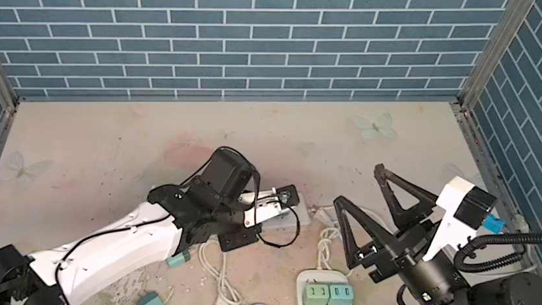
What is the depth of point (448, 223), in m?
0.49
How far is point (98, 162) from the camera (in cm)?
111.2
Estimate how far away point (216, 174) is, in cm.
65.8
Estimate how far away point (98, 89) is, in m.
1.26
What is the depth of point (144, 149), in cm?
113.4
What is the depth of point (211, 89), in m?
1.25
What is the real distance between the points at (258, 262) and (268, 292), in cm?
6.3
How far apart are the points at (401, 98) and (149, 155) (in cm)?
68.5
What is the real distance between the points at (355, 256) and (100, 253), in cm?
27.8
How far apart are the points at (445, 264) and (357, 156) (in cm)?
63.1
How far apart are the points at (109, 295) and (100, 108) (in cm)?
50.7
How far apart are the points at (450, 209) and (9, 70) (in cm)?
107.8
